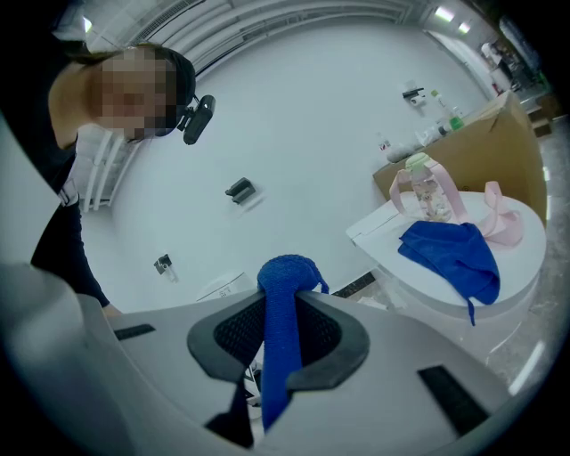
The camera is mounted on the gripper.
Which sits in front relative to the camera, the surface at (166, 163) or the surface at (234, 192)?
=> the surface at (234, 192)
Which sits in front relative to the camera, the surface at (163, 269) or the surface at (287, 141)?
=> the surface at (287, 141)
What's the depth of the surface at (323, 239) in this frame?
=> 87.3cm
